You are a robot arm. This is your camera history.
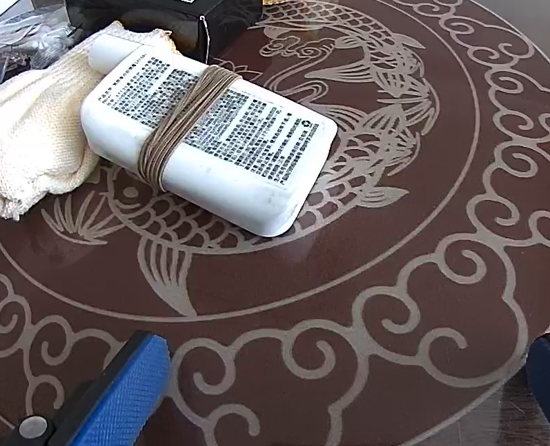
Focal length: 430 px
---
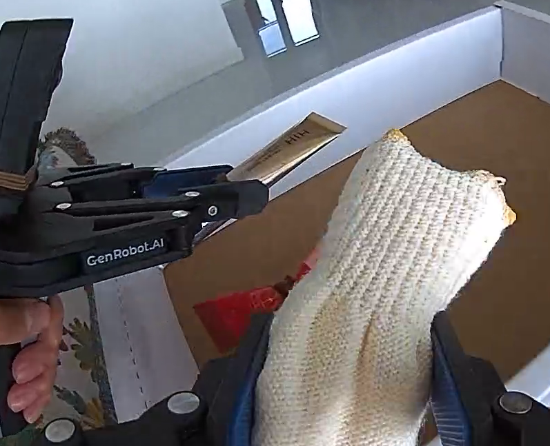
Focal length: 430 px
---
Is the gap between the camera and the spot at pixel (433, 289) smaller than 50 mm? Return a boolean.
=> False
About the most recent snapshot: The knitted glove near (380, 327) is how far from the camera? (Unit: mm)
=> 105 mm.
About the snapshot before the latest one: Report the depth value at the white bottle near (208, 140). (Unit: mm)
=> 136 mm.
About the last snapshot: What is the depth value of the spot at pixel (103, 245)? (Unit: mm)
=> 155 mm.
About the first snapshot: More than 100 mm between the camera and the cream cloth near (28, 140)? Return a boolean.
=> True
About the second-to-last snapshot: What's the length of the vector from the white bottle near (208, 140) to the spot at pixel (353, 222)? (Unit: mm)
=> 55 mm.
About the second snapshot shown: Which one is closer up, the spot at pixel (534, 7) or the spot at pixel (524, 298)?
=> The spot at pixel (524, 298).
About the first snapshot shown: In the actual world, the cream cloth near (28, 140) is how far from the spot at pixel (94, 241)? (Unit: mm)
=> 46 mm.
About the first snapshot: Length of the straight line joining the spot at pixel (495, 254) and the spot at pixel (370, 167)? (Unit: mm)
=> 55 mm.
